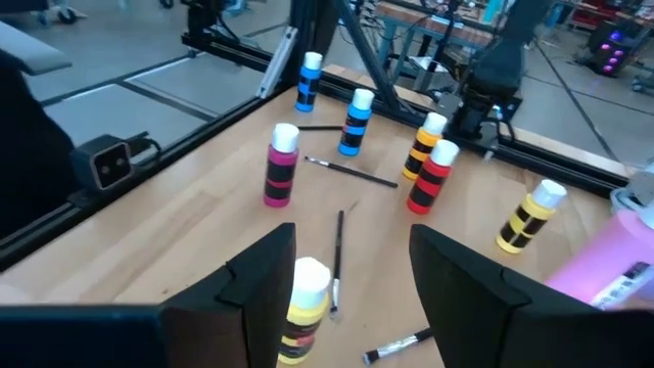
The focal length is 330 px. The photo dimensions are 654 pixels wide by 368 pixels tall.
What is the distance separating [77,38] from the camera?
2673 mm

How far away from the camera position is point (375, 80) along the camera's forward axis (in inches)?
24.65

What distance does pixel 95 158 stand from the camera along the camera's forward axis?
0.329 m

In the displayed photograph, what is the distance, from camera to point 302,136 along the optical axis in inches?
21.23

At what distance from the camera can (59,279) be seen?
0.281m

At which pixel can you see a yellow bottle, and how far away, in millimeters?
(306,313), 220 millimeters

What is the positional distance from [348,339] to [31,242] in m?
0.300

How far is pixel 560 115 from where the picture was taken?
3.342 meters

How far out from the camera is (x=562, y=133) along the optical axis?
2.968m

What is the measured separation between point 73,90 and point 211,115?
33.72 inches

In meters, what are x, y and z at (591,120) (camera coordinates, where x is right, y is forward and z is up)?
(2.726, 3.366, 0.626)

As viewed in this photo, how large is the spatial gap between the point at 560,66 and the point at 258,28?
4.329 metres

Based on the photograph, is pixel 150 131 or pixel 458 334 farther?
pixel 150 131

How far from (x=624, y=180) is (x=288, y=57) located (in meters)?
0.664

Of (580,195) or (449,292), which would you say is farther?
(580,195)

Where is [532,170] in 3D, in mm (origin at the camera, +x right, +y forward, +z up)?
(376, 597, 20)

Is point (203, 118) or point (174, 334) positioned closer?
point (174, 334)

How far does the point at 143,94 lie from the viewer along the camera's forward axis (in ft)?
7.130
